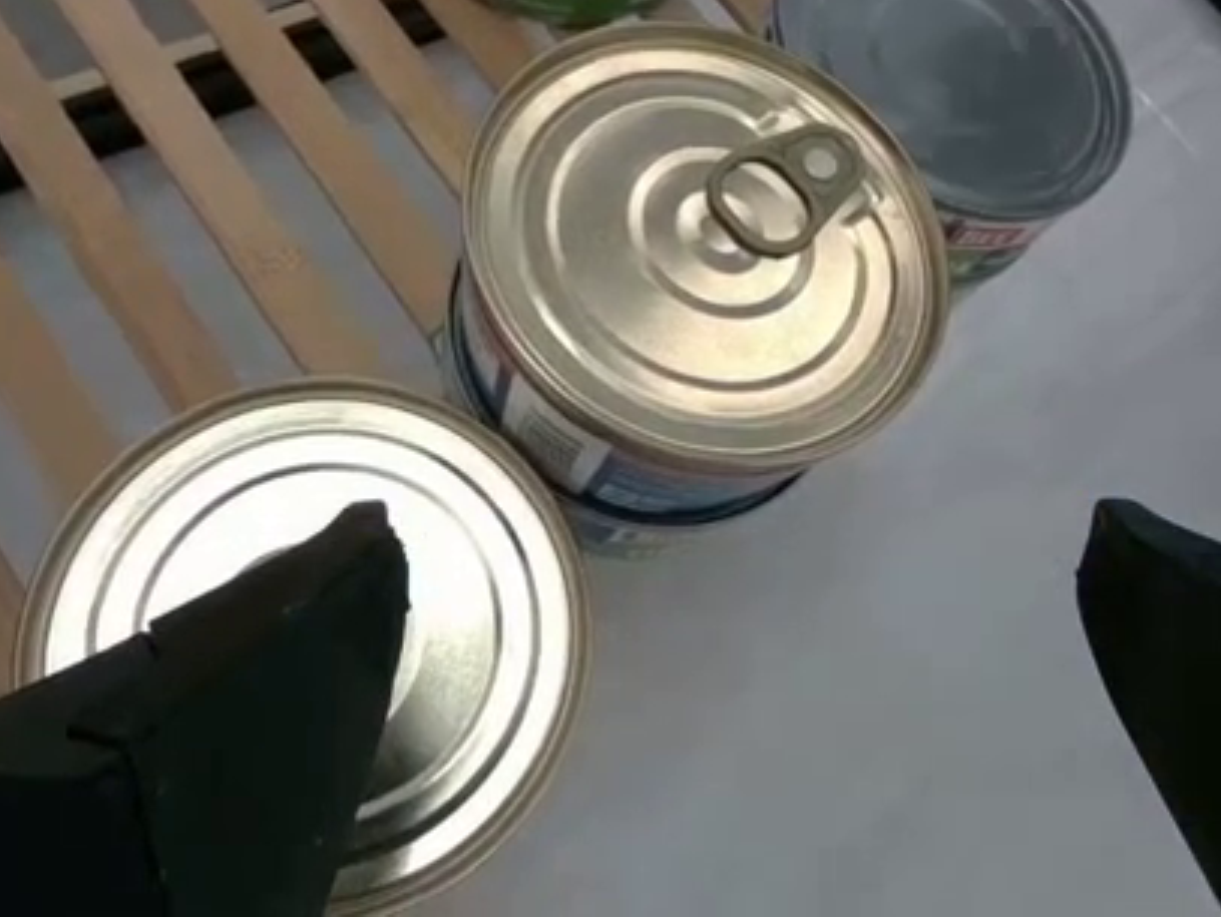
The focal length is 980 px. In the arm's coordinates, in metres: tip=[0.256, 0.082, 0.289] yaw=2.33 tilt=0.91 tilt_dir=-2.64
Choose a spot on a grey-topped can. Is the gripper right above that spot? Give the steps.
Grey-topped can: pixel (927, 10)
Where the gripper would land: (595, 683)
Error right in the image: about 0.064 m
Error up in the image: about 0.146 m
Image right, in the arm's axes = (cos(yaw), sin(yaw)) = (cos(2.33), sin(2.33)) = (-0.688, 0.725)
Image up, in the arm's axes = (-sin(yaw), cos(yaw)) = (-0.725, -0.688)
Move = error right * image right + error up * image up = 0.064 * (-0.688, 0.725) + 0.146 * (-0.725, -0.688) = (-0.150, -0.054) m
Goal = tip + move = (0.256, 0.082) + (-0.150, -0.054) = (0.106, 0.028) m
Distance to move = sqrt((-0.150)^2 + (-0.054)^2) = 0.159 m
Lined up (within 0.02 m)? 0.159 >= 0.02, so no
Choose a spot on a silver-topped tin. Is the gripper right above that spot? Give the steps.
Silver-topped tin: pixel (245, 476)
Where the gripper would land: (595, 683)
Error right in the image: about -0.061 m
Error up in the image: about 0.029 m
Image right, in the arm's axes = (cos(yaw), sin(yaw)) = (cos(2.33), sin(2.33)) = (-0.688, 0.725)
Image up, in the arm's axes = (-sin(yaw), cos(yaw)) = (-0.725, -0.688)
Move = error right * image right + error up * image up = -0.061 * (-0.688, 0.725) + 0.029 * (-0.725, -0.688) = (0.021, -0.064) m
Goal = tip + move = (0.256, 0.082) + (0.021, -0.064) = (0.277, 0.018) m
Distance to move = sqrt(0.021^2 + (-0.064)^2) = 0.067 m
Lined up (within 0.02 m)? 0.067 >= 0.02, so no
